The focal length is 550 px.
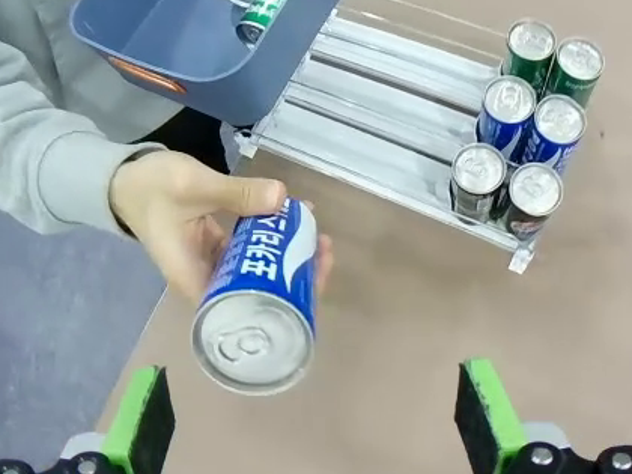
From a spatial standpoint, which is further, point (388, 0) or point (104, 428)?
point (388, 0)

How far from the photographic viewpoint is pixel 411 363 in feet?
1.911

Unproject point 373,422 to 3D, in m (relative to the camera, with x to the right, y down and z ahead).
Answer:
(0.064, 0.205, 0.575)

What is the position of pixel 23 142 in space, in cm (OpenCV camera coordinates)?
(-21.9, -6.8, 36.1)

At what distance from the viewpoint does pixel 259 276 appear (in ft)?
0.798

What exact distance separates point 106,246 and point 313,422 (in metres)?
1.324

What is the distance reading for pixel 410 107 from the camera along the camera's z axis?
2.138ft

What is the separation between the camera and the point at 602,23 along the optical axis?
0.632m

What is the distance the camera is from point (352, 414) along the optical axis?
581 mm

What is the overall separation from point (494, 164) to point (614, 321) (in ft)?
0.792

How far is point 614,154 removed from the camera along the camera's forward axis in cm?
58.9

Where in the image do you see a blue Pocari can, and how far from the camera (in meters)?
(261, 313), 0.237 meters

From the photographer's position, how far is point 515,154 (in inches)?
21.87

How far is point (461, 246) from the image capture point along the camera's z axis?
60.2 cm

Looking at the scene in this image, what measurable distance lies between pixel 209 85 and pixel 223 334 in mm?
211

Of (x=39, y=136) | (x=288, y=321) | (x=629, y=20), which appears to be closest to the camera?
(x=288, y=321)

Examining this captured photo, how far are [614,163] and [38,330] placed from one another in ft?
5.746

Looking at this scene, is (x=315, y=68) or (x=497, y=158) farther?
(x=315, y=68)
